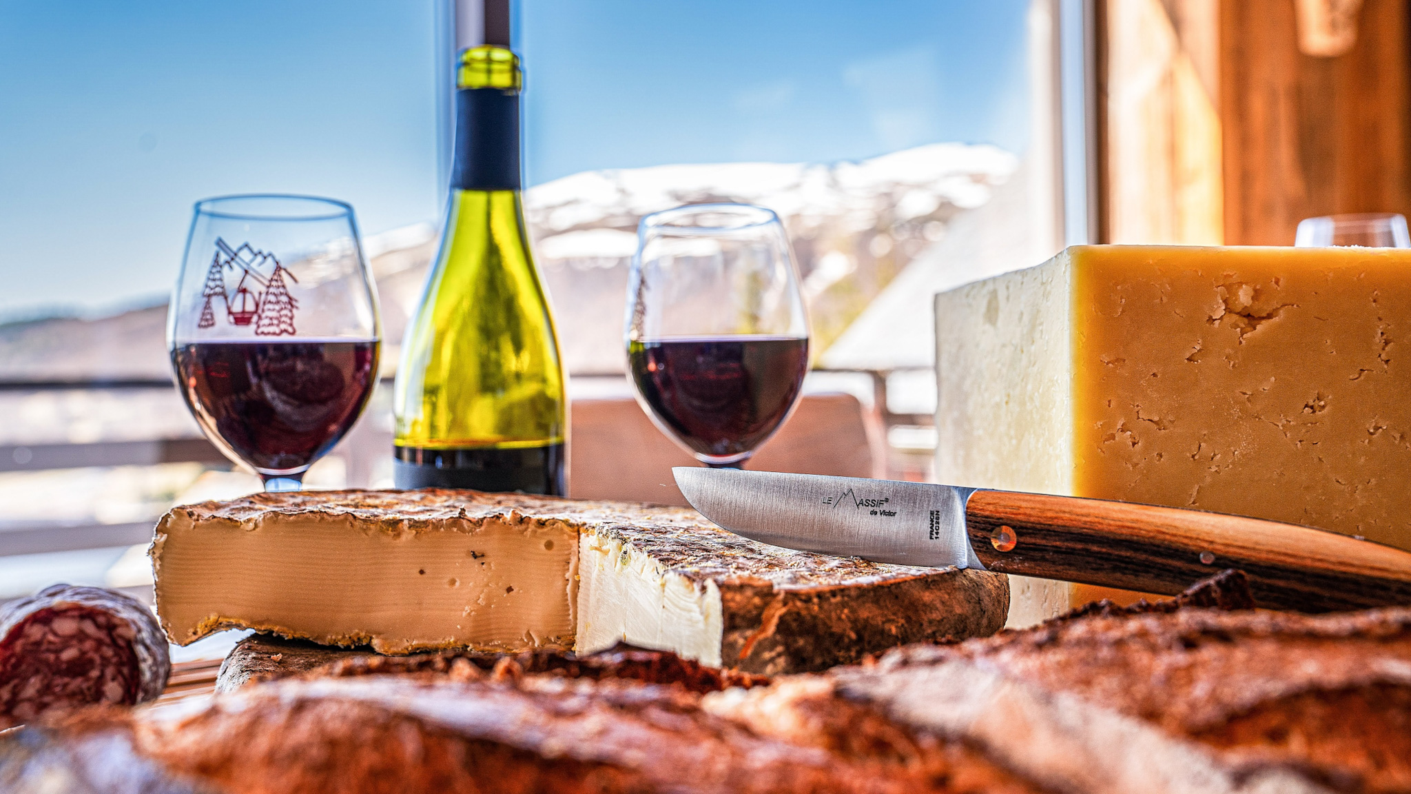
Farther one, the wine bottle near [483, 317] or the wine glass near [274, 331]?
the wine bottle

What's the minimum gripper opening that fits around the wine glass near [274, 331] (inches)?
about 3.1 inches

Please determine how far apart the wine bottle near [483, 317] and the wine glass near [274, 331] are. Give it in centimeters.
about 12.8 centimeters

